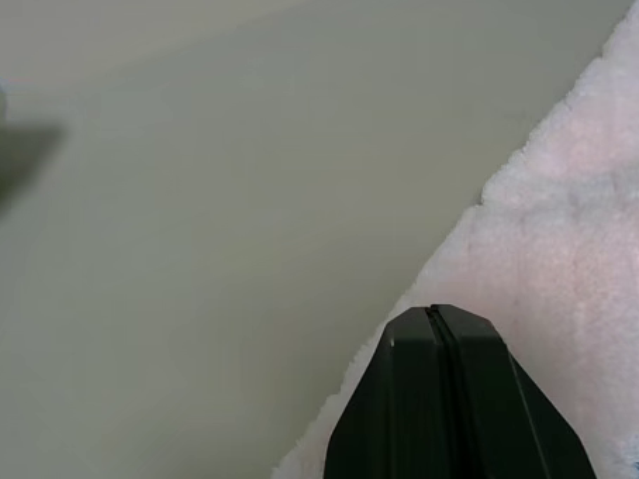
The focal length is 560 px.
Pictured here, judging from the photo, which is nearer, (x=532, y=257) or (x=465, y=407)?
(x=465, y=407)

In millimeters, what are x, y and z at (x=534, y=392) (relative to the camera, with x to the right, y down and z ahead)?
(27, 19, 66)

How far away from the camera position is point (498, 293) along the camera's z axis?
118 mm

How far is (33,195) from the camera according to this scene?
222 mm

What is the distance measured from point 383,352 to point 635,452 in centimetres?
6.5

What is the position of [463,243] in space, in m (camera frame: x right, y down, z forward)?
(0.034, 0.001, 0.130)

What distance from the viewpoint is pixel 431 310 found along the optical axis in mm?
90

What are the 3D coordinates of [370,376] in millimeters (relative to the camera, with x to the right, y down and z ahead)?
(7, 18, 72)

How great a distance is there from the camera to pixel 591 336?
0.109 m

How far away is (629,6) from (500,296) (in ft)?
0.673

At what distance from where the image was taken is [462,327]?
7.8 cm

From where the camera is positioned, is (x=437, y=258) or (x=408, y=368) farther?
(x=437, y=258)

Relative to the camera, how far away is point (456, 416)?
0.212ft

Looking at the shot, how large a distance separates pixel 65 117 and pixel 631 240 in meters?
0.239

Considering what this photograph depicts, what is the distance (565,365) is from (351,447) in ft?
0.210

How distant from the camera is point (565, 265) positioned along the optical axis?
0.117 m

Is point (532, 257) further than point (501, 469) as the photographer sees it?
Yes

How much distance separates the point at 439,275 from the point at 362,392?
5.9 centimetres

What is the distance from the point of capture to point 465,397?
0.212ft

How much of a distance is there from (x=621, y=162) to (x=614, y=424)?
0.279ft

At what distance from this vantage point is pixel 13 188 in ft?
0.747
